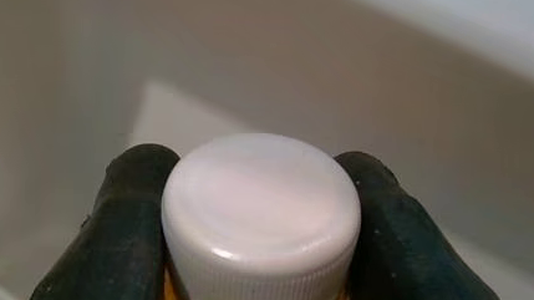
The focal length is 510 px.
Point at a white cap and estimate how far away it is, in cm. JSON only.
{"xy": [260, 209], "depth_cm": 6.9}
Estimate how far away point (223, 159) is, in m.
0.077
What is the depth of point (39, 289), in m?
0.063
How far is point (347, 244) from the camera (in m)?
0.067
